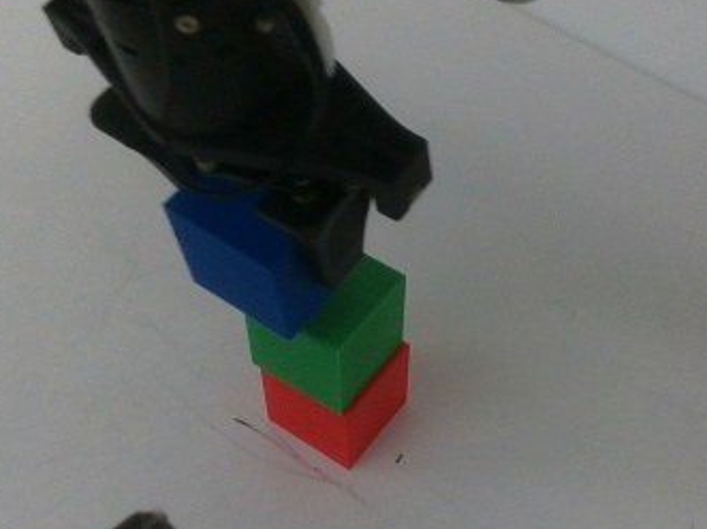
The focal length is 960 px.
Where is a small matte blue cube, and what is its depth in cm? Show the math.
Location: (246, 265)
Opposite edges: (199, 195), (296, 331)
Apparent size = √((296 - 199)² + (331 - 195)²) = 167 px
Physical size ≈ 6.4 cm
Distance from the camera = focal length · physical size / apparent size = 960 · 6.4 / 167 = 36.8 cm
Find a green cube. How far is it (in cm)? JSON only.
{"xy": [340, 346], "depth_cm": 39.4}
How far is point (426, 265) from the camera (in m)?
0.557
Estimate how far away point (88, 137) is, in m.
0.598
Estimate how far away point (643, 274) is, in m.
0.560
